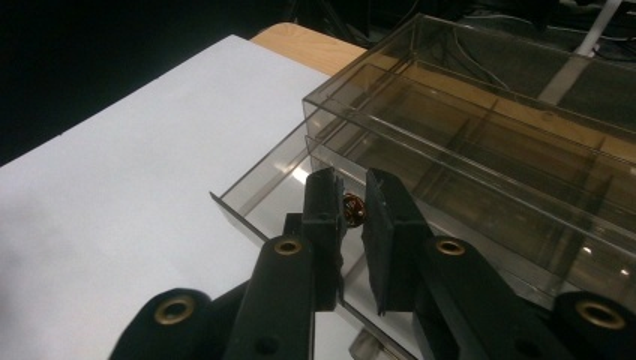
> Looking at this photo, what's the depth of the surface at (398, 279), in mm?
78 millimeters
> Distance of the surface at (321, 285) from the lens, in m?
0.081 meters
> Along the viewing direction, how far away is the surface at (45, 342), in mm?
223 millimeters
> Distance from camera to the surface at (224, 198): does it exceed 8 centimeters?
Yep
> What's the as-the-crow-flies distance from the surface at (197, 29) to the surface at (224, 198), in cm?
55.7 centimeters
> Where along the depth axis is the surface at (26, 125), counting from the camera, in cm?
42.6 centimeters
